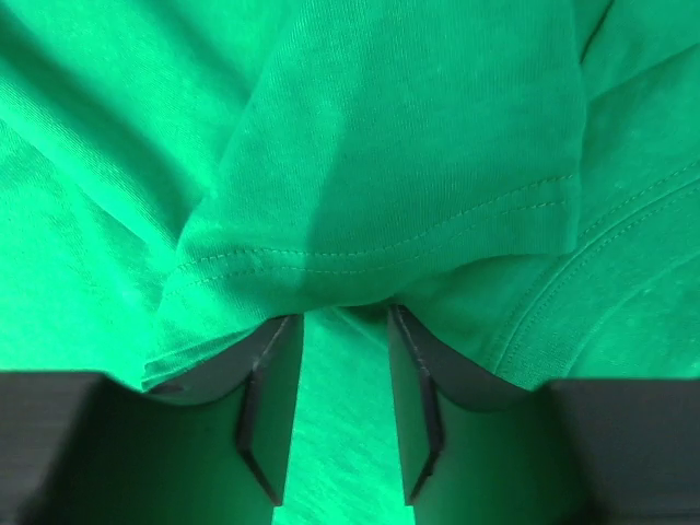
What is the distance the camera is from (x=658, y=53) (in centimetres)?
10.4

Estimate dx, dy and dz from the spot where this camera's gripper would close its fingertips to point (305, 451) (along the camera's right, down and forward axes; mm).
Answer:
(-18, 69, 46)

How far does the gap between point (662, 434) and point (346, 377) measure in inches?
5.86

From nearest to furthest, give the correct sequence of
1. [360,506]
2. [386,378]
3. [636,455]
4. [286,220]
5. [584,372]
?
[636,455] → [286,220] → [584,372] → [386,378] → [360,506]

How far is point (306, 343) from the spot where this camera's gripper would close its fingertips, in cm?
3.1

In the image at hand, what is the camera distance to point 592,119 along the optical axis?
115 millimetres

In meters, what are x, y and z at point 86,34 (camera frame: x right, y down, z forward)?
(-0.090, -0.077, 0.143)

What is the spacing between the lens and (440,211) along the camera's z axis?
0.397 ft

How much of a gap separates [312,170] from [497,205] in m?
0.05

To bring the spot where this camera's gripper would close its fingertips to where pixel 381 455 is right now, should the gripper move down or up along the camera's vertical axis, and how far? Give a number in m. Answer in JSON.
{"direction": "down", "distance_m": 0.065}

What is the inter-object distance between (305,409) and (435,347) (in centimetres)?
10.4

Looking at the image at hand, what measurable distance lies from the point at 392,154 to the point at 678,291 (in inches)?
3.69

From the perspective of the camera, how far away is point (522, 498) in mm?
43

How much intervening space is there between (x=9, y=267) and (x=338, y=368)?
17.6 cm

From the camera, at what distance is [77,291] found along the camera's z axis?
20.3 cm

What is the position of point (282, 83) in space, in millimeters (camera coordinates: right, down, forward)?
(-17, -44, 106)

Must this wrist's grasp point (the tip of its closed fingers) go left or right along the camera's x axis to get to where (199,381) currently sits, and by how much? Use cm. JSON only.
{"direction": "left", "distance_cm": 2.5}

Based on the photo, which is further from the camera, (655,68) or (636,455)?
(655,68)

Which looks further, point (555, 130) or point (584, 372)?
point (584, 372)

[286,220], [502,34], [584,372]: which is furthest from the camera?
[584,372]

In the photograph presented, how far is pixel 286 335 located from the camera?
4.43 inches

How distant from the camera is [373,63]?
0.10 meters

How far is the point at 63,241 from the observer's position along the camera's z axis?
19.4 cm

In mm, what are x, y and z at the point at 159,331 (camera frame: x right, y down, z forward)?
(-65, 24, 144)

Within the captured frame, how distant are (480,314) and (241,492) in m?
0.10

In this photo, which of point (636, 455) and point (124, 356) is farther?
point (124, 356)

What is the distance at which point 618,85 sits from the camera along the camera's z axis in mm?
111
